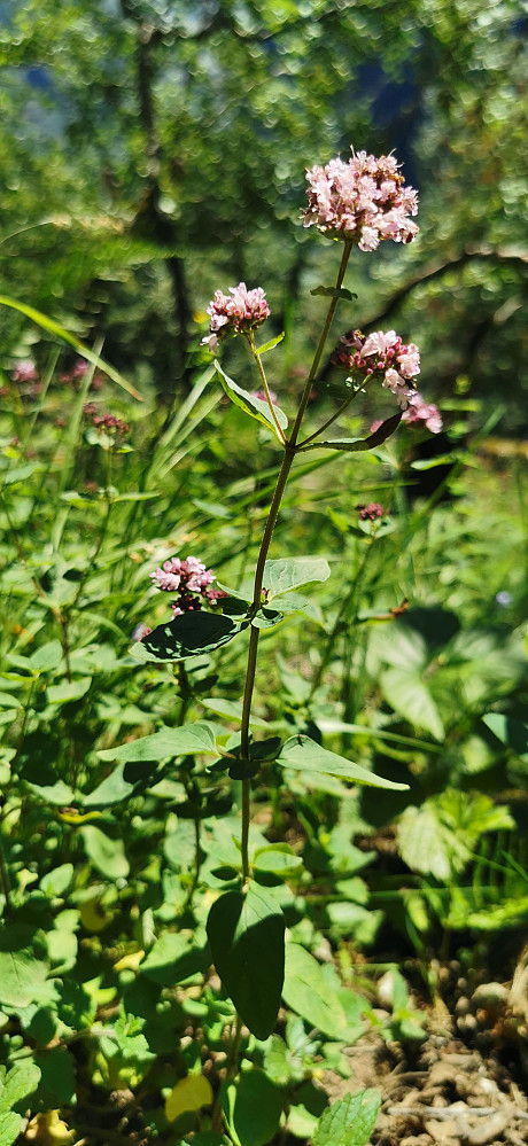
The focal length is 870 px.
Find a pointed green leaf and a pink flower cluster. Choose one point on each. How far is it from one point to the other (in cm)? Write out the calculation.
Pointed green leaf: pixel (246, 952), depth ≈ 19.2 cm
Pink flower cluster: pixel (362, 201), depth ≈ 18.9 cm
Gap across the image ≈ 16.7 cm
Depth gap = 19.2 - 18.9 = 0.3 cm
Total distance = sqrt(gap across the image^2 + depth gap^2) = sqrt(16.7^2 + 0.3^2) = 16.7 cm
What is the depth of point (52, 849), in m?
0.27
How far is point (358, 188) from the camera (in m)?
0.19
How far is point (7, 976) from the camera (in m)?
0.21
